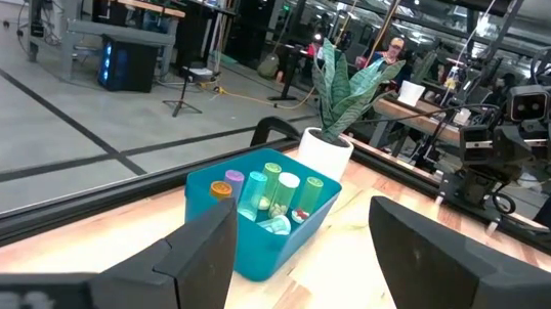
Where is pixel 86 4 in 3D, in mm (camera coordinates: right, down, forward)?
(-1948, -1548, 3400)

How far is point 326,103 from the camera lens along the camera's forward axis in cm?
61.8

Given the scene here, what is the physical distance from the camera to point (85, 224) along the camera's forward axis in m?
0.331

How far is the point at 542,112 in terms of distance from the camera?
509mm

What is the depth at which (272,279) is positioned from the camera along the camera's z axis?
0.343 meters

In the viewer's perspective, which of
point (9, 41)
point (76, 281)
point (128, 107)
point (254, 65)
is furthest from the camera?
point (254, 65)

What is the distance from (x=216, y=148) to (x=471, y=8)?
3.815 meters

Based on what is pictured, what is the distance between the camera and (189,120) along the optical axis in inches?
135.58

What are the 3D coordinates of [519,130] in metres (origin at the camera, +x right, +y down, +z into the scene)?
(0.391, -0.039, 0.524)

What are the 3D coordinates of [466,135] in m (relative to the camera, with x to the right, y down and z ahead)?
(0.331, -0.033, 0.570)

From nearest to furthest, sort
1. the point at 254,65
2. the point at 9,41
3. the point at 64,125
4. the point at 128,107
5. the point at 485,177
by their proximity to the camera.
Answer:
the point at 485,177, the point at 64,125, the point at 128,107, the point at 9,41, the point at 254,65

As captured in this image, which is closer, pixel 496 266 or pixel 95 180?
pixel 496 266

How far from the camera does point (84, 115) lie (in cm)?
278.5

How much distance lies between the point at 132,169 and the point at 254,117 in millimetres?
2208

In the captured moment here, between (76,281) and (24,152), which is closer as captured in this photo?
(76,281)

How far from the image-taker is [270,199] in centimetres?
45.8

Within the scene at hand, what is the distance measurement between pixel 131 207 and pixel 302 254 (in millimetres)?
207

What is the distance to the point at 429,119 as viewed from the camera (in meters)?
2.046

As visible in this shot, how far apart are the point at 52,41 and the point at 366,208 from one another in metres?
4.312

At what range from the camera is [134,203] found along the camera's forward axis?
387 mm

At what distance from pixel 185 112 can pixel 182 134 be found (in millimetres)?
679

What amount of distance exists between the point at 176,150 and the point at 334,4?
332.3 cm

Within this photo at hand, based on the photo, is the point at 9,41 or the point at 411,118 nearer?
the point at 411,118
